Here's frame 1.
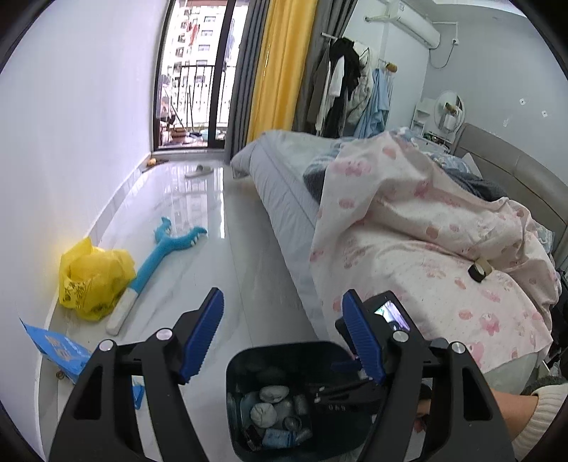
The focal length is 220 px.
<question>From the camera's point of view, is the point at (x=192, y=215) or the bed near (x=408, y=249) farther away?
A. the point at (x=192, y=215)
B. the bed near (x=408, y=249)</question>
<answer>A.</answer>
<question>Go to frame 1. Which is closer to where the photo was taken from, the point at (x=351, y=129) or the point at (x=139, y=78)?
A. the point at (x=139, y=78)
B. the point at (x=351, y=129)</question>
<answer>A.</answer>
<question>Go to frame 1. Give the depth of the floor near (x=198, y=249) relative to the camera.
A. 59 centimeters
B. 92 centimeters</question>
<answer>B.</answer>
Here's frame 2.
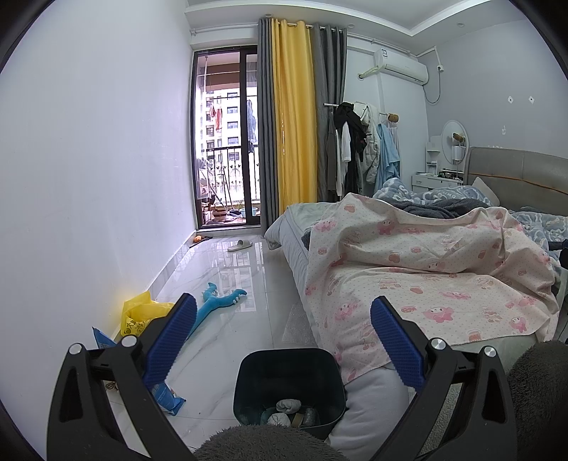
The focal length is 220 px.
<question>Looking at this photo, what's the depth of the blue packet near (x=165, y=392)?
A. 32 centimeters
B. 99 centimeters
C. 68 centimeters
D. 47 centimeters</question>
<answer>D.</answer>
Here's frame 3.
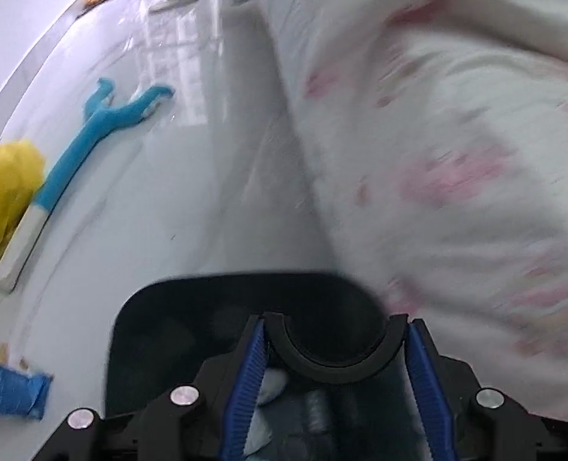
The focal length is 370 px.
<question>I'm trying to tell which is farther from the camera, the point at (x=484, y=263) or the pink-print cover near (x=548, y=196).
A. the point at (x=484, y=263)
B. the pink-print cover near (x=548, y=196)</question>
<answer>A.</answer>
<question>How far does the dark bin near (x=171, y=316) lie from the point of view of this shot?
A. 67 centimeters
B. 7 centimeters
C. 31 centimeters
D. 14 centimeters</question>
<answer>C.</answer>
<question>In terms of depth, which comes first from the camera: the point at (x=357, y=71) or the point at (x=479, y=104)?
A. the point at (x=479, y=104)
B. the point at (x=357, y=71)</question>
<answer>A.</answer>
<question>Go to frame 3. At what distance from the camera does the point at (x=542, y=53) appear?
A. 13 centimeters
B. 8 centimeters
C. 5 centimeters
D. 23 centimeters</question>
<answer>D.</answer>
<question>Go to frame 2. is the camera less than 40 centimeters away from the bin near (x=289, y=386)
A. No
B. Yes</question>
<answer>A.</answer>
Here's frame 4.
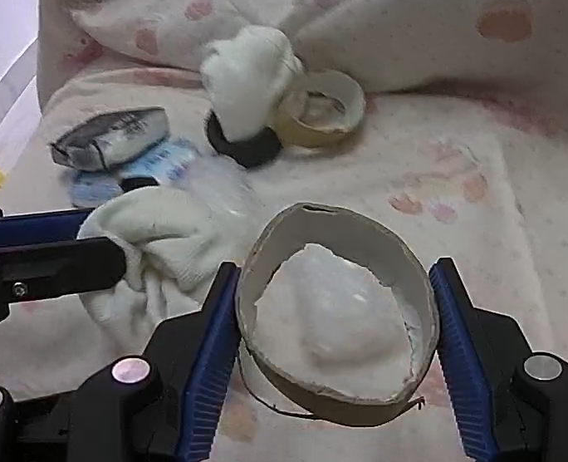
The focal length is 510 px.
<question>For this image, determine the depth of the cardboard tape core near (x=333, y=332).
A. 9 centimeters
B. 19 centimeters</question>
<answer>B.</answer>
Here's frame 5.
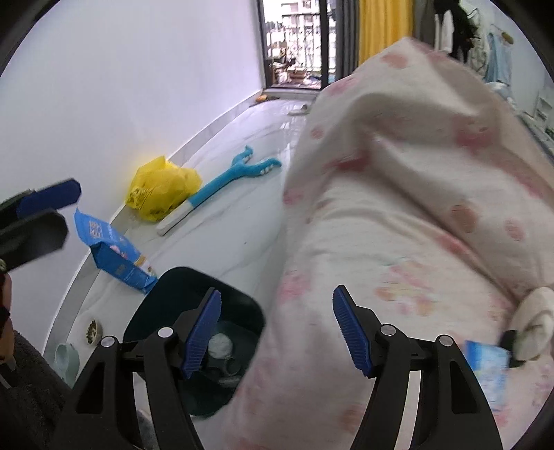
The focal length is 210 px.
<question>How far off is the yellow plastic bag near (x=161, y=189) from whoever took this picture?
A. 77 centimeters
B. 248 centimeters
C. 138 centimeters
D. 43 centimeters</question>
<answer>A.</answer>
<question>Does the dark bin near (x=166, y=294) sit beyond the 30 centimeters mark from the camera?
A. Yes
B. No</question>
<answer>A.</answer>
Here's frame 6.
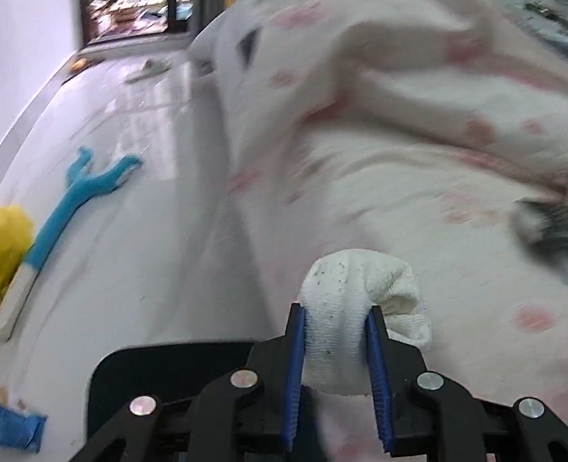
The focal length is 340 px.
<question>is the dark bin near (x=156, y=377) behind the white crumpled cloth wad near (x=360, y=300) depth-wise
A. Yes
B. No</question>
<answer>A.</answer>
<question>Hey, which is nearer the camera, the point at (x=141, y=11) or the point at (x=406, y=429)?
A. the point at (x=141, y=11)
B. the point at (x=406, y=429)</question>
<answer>B.</answer>
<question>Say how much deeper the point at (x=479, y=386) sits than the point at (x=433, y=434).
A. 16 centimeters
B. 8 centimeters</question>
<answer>B.</answer>
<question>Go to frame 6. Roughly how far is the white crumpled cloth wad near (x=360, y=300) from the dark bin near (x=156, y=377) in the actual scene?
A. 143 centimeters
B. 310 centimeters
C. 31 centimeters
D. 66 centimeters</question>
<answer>C.</answer>
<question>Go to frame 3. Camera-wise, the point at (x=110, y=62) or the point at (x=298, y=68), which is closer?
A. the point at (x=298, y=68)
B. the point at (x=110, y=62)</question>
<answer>A.</answer>
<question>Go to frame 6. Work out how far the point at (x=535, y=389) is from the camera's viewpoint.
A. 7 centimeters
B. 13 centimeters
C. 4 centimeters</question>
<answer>B.</answer>
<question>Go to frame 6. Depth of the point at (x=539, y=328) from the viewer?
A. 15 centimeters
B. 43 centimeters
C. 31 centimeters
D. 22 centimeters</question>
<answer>A.</answer>
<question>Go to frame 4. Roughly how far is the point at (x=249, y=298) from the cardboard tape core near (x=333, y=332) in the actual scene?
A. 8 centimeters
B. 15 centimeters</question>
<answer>A.</answer>
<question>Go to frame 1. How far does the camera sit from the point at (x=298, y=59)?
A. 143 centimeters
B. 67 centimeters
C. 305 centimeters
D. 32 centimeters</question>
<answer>A.</answer>
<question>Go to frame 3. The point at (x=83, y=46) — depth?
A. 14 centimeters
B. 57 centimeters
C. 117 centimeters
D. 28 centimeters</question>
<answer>C.</answer>
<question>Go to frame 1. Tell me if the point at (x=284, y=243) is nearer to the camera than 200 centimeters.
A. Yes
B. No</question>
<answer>A.</answer>
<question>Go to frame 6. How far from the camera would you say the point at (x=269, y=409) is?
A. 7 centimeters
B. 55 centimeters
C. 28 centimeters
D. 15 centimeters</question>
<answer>A.</answer>
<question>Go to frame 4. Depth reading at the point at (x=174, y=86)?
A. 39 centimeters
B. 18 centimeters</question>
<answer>A.</answer>
